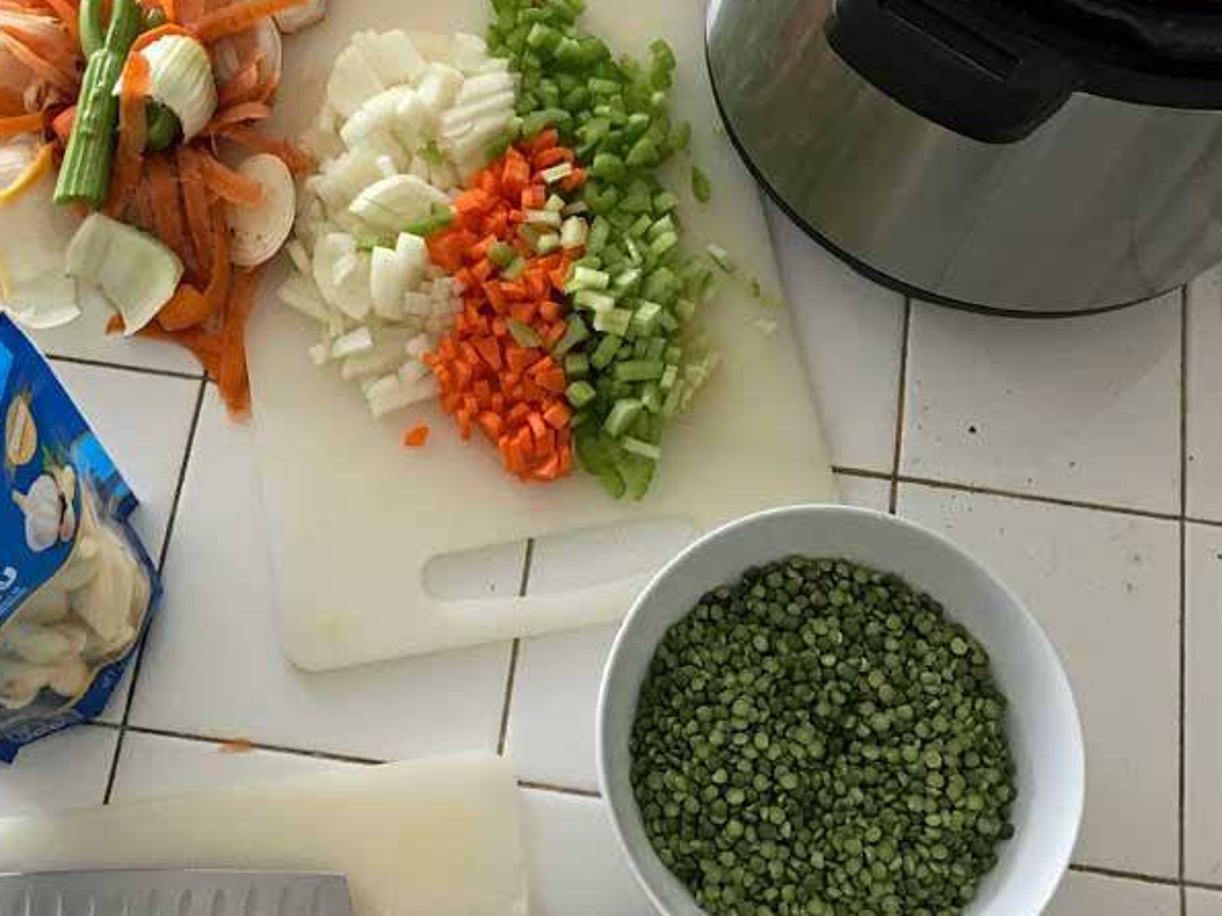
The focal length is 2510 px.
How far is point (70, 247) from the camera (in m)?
0.96
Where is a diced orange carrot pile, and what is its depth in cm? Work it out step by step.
Position in the image: (504, 302)
Opposite edges: (512, 146), (516, 475)
Size in pixels = √((516 − 512)² + (475 − 146)²) = 329 px
True size ≈ 12.5 cm
Distance from the camera = focal length × true size ÷ size in pixels = 2510 × 12.5 ÷ 329 = 95.4 cm
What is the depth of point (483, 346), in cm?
95.7
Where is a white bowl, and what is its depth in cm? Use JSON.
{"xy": [1023, 732], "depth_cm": 88.8}
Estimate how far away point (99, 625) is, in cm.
89.1
